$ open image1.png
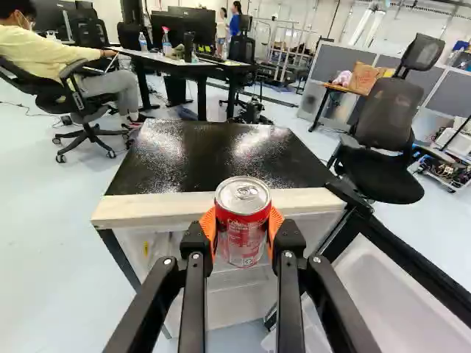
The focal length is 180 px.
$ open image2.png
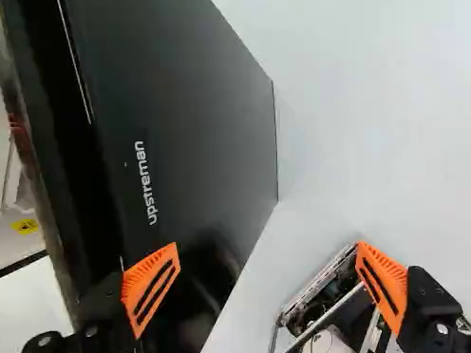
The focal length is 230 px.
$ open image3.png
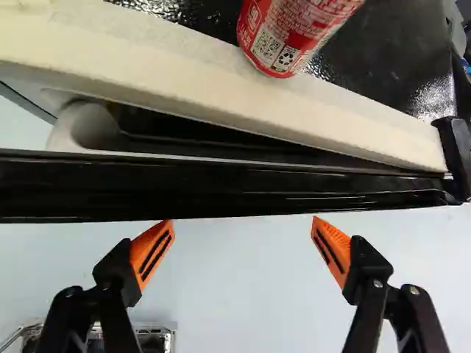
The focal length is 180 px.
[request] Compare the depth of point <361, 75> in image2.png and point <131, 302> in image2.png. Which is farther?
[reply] Point <361, 75> in image2.png
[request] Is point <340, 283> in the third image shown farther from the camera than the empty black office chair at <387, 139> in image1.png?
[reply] No
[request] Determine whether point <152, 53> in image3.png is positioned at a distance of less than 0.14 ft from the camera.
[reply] No
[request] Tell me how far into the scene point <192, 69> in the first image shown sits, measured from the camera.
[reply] 5 ft
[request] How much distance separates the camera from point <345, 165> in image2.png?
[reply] 3 ft
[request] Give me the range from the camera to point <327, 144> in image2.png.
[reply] 3 ft
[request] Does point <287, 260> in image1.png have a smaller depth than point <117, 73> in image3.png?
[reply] No
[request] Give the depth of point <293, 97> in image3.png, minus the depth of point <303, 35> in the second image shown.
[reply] -2 ft
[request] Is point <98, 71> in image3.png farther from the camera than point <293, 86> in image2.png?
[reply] No
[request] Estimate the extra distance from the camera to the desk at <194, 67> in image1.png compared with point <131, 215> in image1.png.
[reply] 4 ft
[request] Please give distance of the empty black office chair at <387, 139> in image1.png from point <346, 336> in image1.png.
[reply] 5 ft
